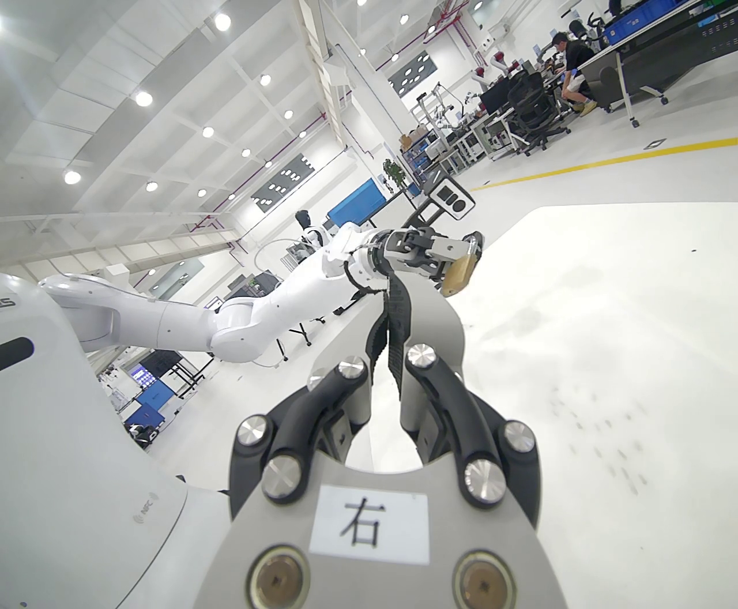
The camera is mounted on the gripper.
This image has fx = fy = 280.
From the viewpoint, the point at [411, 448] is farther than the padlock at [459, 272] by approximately 11.4 cm.
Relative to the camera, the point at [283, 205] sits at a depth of 599.9 cm.
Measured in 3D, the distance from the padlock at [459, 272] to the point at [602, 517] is 22.1 cm.
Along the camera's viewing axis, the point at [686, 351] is 24.2 cm out.
